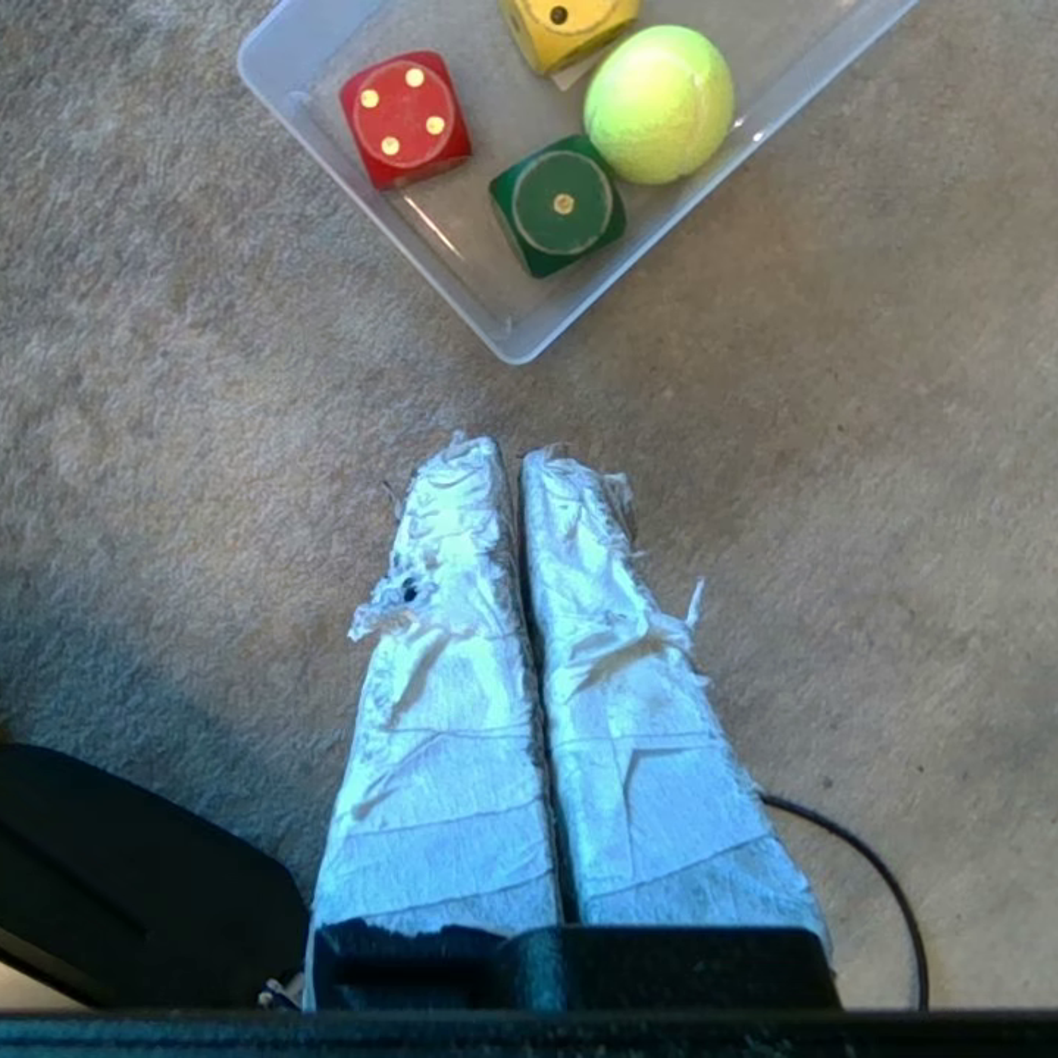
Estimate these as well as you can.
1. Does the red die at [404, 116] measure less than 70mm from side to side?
Yep.
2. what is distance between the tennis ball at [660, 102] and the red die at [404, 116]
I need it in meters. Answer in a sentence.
The actual distance between the tennis ball at [660, 102] and the red die at [404, 116] is close to 0.110m.
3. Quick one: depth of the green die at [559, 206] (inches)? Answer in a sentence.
The distance between the lens and the green die at [559, 206] is 16.6in.
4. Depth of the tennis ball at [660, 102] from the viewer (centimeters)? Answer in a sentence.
The tennis ball at [660, 102] sits 40.2cm from the camera.
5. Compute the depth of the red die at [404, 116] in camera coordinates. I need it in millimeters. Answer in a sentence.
Measured from the camera, the red die at [404, 116] is 415mm away.
